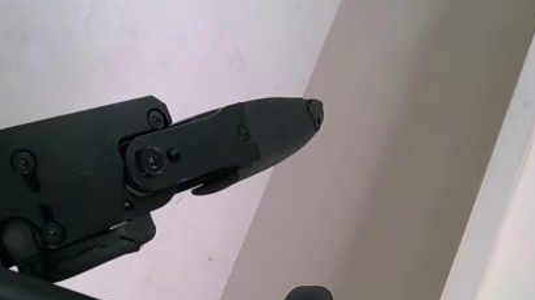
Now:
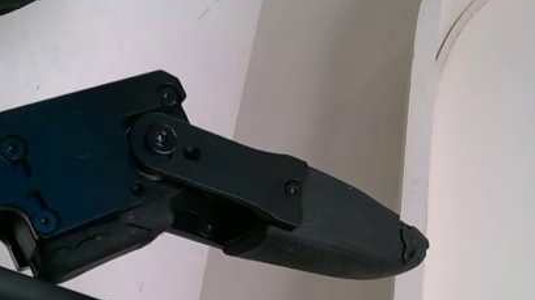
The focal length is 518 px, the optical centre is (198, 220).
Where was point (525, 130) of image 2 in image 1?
out of view
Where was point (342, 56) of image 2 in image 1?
out of view
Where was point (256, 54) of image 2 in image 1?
out of view
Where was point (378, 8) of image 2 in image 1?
out of view
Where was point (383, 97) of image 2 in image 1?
[513, 1]
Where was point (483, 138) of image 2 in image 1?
out of view
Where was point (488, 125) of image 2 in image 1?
out of view
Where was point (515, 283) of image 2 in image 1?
out of view
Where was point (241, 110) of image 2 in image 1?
out of view
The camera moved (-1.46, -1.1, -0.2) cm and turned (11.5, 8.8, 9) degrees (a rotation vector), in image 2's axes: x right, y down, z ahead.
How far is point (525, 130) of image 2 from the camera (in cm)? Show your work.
In image 1: out of view, so can't triangulate
Depth ≈ 71.3 cm
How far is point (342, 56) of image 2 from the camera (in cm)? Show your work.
In image 1: out of view, so can't triangulate
Depth ≈ 80.0 cm
